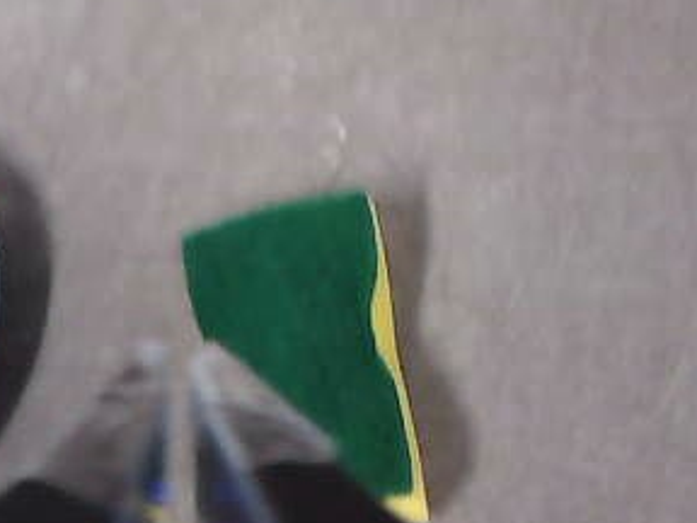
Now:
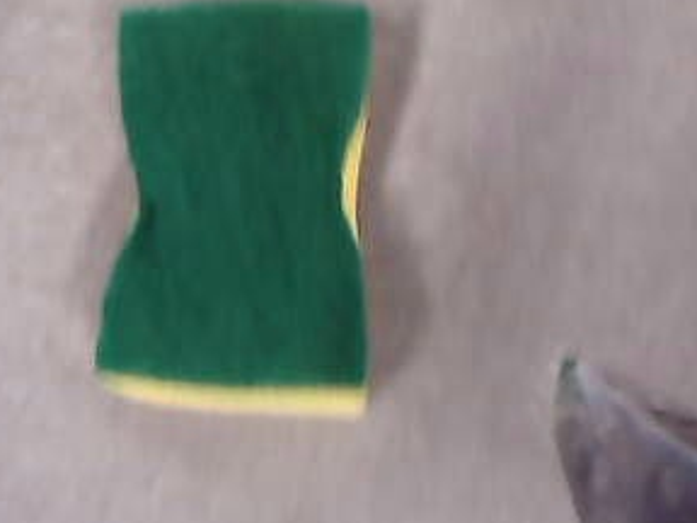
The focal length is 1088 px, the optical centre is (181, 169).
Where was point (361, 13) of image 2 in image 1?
[361, 195]
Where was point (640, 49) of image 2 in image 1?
[605, 181]
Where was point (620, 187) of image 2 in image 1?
[614, 294]
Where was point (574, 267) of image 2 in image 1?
[591, 367]
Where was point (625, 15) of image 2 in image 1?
[588, 158]
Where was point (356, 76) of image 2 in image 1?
[368, 243]
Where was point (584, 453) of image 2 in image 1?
on the gripper
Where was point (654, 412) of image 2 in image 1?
on the gripper
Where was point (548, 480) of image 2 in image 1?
out of view
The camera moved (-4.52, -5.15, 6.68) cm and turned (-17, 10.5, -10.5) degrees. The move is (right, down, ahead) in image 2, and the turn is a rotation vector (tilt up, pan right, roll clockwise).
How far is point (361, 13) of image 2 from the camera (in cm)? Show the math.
Match in image 1: (361, 195)
Lens distortion: small
Corrected for the turn = (361, 195) rotated by (17, -10.5, 10.5) degrees = (185, -117)
Parallax in x = 185 − 361 = -176 px
Pixels from centre = 185 − 181 = 4 px
Depth = (focal length × move right − pixels from centre × move ahead) ÷ parallax = (1088 × (-4.52) − 4 × 6.68) ÷ (-176) = (-4917.76 − 26.72) ÷ (-176) = -4944.48 ÷ (-176) = 28.1 cm
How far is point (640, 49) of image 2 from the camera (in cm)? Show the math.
Match in image 1: (605, 181)
Lens distortion: small
Corrected for the turn = (605, 181) rotated by (17, -10.5, 10.5) degrees = (418, -82)
Parallax in x = 418 − 640 = -222 px
Pixels from centre = 418 − 181 = 237 px
Depth = (focal length × move right − pixels from centre × move ahead) ÷ parallax = (1088 × (-4.52) − 237 × 6.68) ÷ (-222) = (-4917.76 − 1583.16) ÷ (-222) = -6500.92 ÷ (-222) = 29.3 cm
